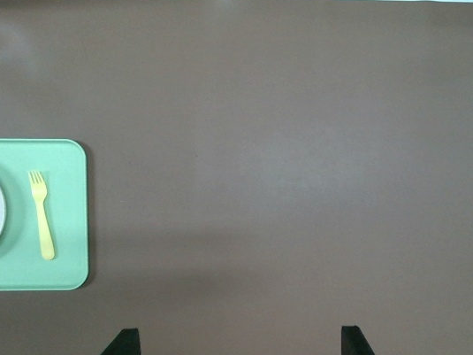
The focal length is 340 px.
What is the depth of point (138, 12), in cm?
59.1
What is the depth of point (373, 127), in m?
0.61
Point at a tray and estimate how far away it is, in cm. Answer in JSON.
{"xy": [15, 266], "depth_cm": 59.9}
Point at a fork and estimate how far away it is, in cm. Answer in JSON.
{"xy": [36, 180], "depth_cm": 59.5}
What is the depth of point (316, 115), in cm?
61.0
